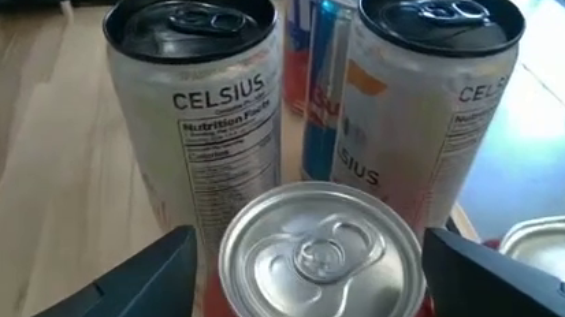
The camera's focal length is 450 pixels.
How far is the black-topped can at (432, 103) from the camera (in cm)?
15.1
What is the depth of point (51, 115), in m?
0.418
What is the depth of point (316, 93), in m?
0.242
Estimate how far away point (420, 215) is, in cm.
17.6
